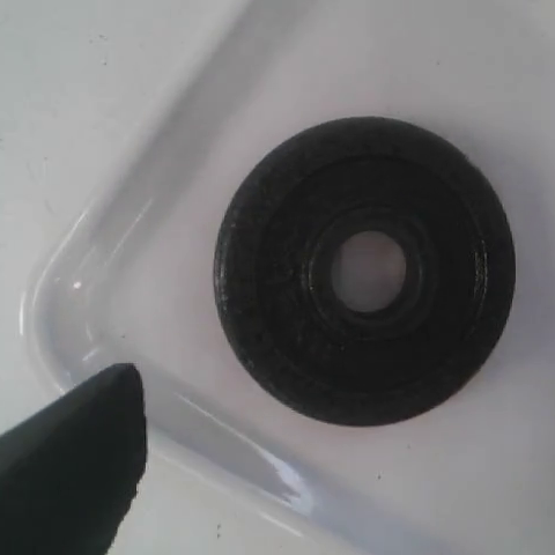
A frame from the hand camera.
Input: If the black plate at (365, 268) were slid straight up to the top edge of the photo, would it still be in the right half? Return JSON.
Output: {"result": "yes"}
Input: Which side border of the image, right or left, has less space between it and the black plate at (365, 268)? Return JSON.
Output: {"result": "right"}
